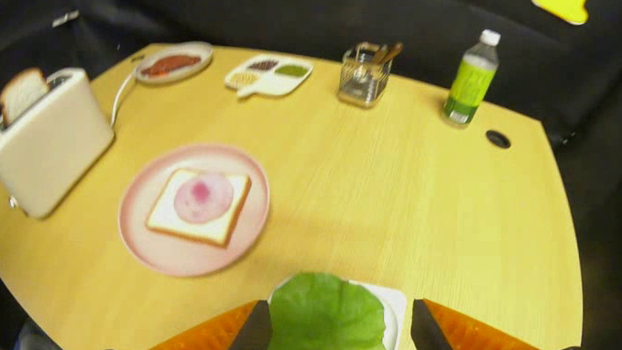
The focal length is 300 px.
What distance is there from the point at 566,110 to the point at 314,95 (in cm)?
67.5

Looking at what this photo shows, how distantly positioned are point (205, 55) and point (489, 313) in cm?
81.9

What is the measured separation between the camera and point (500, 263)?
0.982 feet

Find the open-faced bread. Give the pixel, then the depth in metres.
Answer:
[199, 205], 0.336 metres

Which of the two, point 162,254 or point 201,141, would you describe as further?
point 201,141

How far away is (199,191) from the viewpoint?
349mm

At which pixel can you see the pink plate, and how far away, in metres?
(142, 238), 0.318 metres

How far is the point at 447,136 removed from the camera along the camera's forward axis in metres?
0.477

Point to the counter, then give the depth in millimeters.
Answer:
(412, 193), 383 millimeters

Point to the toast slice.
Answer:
(22, 94)

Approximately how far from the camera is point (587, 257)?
48.4 cm

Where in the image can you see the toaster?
(48, 144)

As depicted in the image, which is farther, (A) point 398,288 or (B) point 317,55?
(B) point 317,55

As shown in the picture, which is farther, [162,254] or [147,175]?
[147,175]

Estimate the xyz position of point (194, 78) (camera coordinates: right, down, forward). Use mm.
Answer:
(-272, -254, 624)

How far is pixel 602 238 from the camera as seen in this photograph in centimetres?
45.2

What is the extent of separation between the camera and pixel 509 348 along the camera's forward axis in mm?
75

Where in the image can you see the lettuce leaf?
(329, 333)

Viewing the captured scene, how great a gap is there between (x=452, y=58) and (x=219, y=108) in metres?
0.534

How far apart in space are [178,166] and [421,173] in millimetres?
346

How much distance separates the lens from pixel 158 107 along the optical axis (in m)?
0.542

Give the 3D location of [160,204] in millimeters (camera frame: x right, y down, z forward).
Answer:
(-188, 40, 339)

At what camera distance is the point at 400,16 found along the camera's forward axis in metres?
0.567
